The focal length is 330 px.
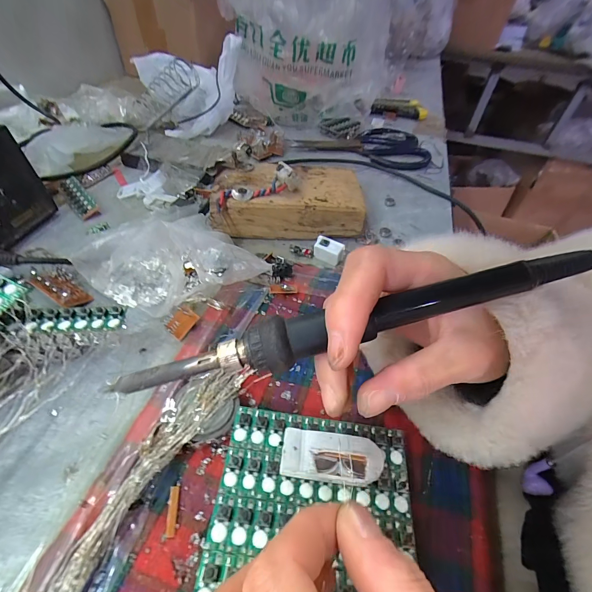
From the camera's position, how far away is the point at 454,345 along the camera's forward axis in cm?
14.2

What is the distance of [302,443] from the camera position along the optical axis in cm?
17.2

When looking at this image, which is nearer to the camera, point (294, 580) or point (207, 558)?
point (294, 580)

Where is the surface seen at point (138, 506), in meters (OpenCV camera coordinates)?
(-0.079, 0.106, 0.166)

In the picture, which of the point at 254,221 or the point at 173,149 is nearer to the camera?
the point at 254,221

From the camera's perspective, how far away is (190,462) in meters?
0.182

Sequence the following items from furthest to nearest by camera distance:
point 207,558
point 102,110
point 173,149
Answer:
1. point 102,110
2. point 173,149
3. point 207,558

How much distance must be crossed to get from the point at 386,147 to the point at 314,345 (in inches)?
17.71

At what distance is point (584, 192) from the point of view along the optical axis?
1430 millimetres

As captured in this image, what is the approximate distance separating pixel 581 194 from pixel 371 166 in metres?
1.508

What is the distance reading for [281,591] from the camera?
0.077m

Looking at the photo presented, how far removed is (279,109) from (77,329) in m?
0.426

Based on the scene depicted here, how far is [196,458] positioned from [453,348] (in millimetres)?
146

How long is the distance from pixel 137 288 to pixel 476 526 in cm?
27.0

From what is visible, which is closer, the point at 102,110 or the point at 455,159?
the point at 102,110

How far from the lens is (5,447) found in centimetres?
18.4

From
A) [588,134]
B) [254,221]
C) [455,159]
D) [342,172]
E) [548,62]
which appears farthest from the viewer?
[455,159]

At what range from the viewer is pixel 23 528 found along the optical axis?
0.160 m

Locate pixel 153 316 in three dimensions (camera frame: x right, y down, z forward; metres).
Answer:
(-0.108, 0.016, 0.250)

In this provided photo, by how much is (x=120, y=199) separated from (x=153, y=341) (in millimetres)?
199

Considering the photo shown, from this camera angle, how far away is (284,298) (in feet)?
0.883

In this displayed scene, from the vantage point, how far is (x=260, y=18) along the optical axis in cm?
38.8

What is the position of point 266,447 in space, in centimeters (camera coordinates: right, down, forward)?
(-1.6, 8.1, 17.7)
